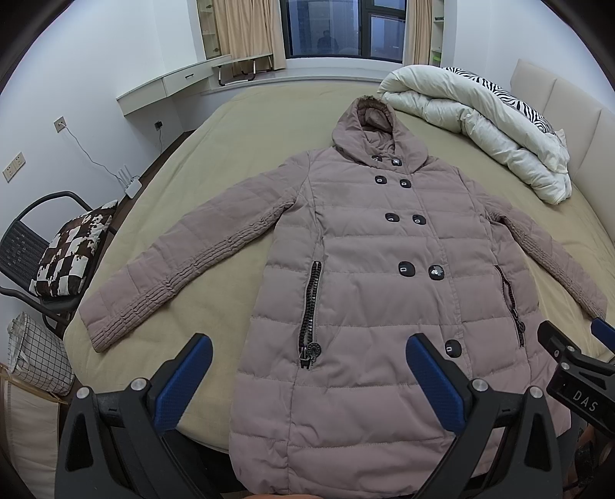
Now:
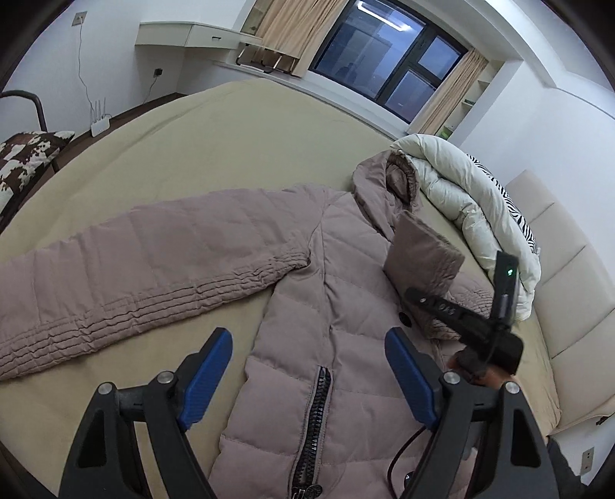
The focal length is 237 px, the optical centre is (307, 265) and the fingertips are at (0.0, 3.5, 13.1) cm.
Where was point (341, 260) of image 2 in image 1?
[328, 194]
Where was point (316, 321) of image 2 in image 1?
[306, 234]
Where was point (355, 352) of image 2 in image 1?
[341, 245]
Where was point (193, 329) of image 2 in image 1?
[230, 262]
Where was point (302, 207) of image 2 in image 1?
[292, 172]
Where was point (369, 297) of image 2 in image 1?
[352, 210]
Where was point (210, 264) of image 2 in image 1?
[235, 226]
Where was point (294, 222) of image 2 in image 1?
[287, 183]
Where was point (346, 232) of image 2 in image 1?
[331, 174]
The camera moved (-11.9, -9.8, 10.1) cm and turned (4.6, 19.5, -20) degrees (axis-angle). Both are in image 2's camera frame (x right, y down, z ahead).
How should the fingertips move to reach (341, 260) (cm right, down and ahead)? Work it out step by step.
In image 1: (328, 194)
Lens distortion: small
With the camera's turn undone = (328, 194) rotated by (-4.6, -19.5, 20) degrees = (268, 211)
Parallax in x = 268 − 341 = -73 px
Pixels from centre = 268 − 307 = -39 px
Depth = (focal length × move right − pixels from centre × move ahead) / parallax = (237 × (-11.9) − (-39) × 10.1) / (-73) = (-2820.3 − (-393.9)) / (-73) = -2426.4 / (-73) = 33.2 cm
Right of the camera = (x − centre x) × depth / focal length = (341 − 307) × 33.2 / 237 = 4.8 cm
Down from the camera = (y − centre y) × depth / focal length = (260 − 265) × 33.2 / 237 = -0.7 cm
Offset = (right, down, depth) − fingertips = (4.8, -0.7, 33.2) − (0.0, 3.5, 13.1) = (4.8, -4.2, 20.1) cm
Is that point where the fingertips would close? no
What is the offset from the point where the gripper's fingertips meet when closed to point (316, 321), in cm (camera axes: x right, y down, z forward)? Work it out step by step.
In image 1: (306, 234)
Lens distortion: small
With the camera's turn undone = (306, 234) rotated by (-4.6, -19.5, 20) degrees = (232, 239)
Parallax in x = 232 − 316 = -84 px
Pixels from centre = 232 − 307 = -75 px
Depth = (focal length × move right − pixels from centre × move ahead) / parallax = (237 × (-11.9) − (-75) × 10.1) / (-84) = (-2820.3 − (-757.5)) / (-84) = -2062.8 / (-84) = 24.6 cm
Right of the camera = (x − centre x) × depth / focal length = (316 − 307) × 24.6 / 237 = 0.9 cm
Down from the camera = (y − centre y) × depth / focal length = (321 − 265) × 24.6 / 237 = 5.8 cm
Offset = (right, down, depth) − fingertips = (0.9, 5.8, 24.6) − (0.0, 3.5, 13.1) = (0.9, 2.3, 11.5) cm
Is that point where the fingertips would close? no
